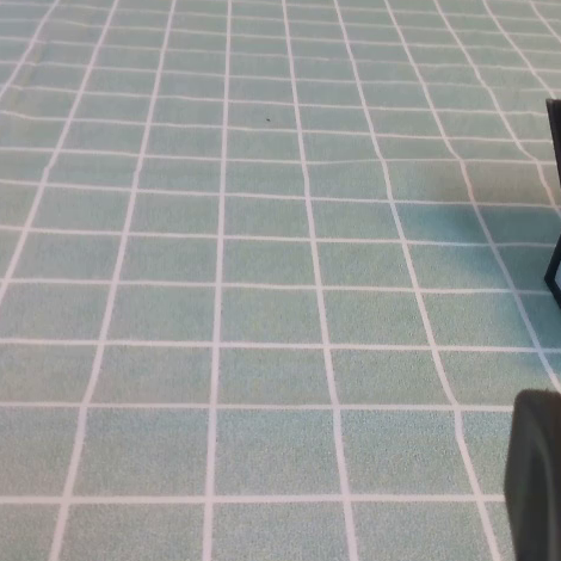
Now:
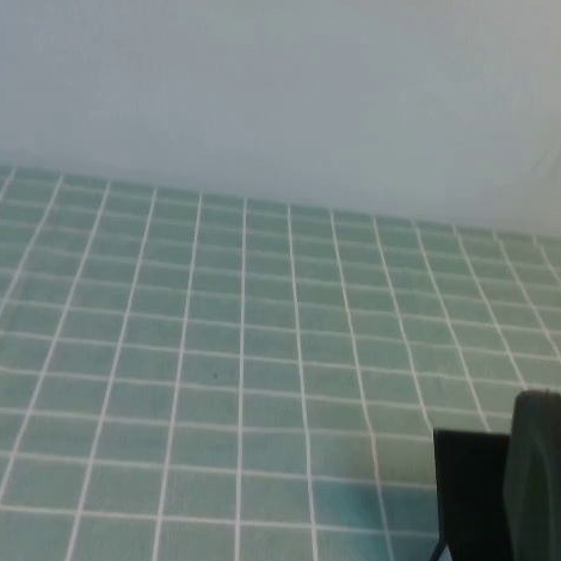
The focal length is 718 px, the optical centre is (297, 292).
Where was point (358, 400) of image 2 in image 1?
[438, 136]
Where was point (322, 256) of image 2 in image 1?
[377, 22]
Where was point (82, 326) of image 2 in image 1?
[110, 82]
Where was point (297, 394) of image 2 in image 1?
[366, 133]
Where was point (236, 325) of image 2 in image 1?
[287, 79]
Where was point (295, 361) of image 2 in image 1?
[359, 106]
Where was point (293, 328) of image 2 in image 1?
[352, 80]
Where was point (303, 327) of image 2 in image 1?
[364, 79]
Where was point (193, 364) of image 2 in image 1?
[242, 111]
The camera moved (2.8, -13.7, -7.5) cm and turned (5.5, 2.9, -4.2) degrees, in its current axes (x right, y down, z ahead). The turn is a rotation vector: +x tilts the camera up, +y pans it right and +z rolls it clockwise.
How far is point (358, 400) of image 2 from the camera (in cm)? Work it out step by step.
In image 1: (438, 136)
Lens distortion: small
Without the rotation = (438, 136) rotated by (-5.5, -2.9, 4.2) degrees = (407, 217)
Parallax in y = 217 - 400 = -183 px
Pixels from centre = 217 - 292 = -75 px
Depth = (focal length * move down - pixels from centre * move ahead) / parallax = (718 * (-13.7) - (-75) * (-7.5)) / (-183) = (-9836.6 - 562.5) / (-183) = -10399.1 / (-183) = 56.8 cm
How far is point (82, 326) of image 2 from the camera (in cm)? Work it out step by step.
In image 1: (110, 82)
Lens distortion: small
Without the rotation = (110, 82) rotated by (-5.5, -2.9, 4.2) degrees = (89, 138)
Parallax in y = 138 - 326 = -188 px
Pixels from centre = 138 - 292 = -154 px
Depth = (focal length * move down - pixels from centre * move ahead) / parallax = (718 * (-13.7) - (-154) * (-7.5)) / (-188) = (-9836.6 - 1155) / (-188) = -10991.6 / (-188) = 58.5 cm
